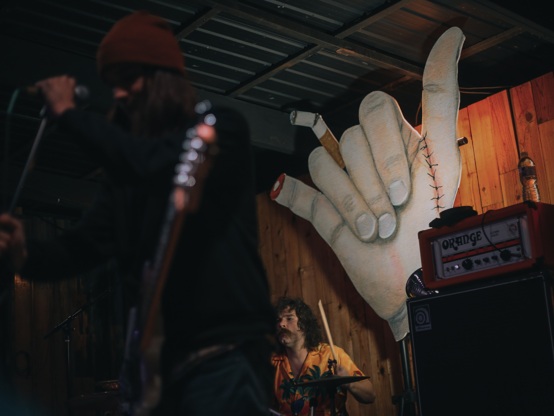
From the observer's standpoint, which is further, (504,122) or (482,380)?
(504,122)

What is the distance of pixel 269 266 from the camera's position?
490cm

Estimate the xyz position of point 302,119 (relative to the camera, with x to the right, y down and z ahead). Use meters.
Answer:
(0.17, -0.57, 3.82)

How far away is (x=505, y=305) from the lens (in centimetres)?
234

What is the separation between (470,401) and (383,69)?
201 centimetres

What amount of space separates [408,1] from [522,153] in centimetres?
96

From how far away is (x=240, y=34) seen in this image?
3213 millimetres

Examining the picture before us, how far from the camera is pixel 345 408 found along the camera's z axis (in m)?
3.51

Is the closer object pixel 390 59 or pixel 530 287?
pixel 530 287

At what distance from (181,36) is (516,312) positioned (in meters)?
2.13

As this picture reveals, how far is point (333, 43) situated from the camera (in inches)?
127

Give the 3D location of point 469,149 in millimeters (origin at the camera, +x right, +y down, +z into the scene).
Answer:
(1174, -359, 3624)

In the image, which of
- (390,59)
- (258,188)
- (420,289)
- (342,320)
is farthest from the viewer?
(258,188)

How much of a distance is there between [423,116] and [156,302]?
2719 millimetres

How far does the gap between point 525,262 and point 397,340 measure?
4.15ft

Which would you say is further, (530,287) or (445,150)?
(445,150)

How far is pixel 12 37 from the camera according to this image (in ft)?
10.4

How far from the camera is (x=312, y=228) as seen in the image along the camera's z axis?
14.9 ft

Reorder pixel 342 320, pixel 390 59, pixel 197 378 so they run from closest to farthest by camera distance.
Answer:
pixel 197 378 → pixel 390 59 → pixel 342 320

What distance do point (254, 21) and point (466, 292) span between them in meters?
1.64

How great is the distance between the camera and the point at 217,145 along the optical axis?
94 centimetres

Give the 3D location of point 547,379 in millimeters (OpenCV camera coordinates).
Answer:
(975, 617, 2141)

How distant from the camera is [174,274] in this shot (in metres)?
0.93
